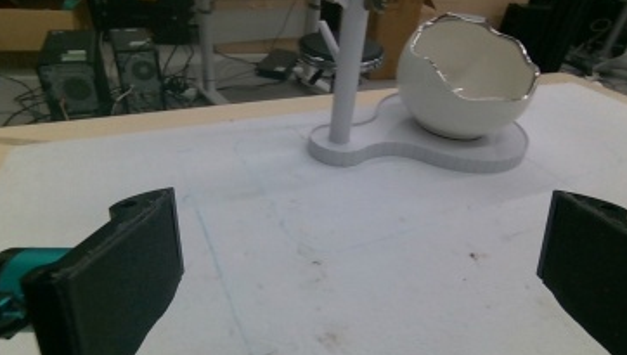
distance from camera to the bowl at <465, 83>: 42 cm
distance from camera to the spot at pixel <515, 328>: 22 cm
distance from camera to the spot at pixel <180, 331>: 20 cm
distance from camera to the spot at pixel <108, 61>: 153 cm
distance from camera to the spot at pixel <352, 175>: 34 cm
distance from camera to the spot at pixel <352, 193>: 32 cm
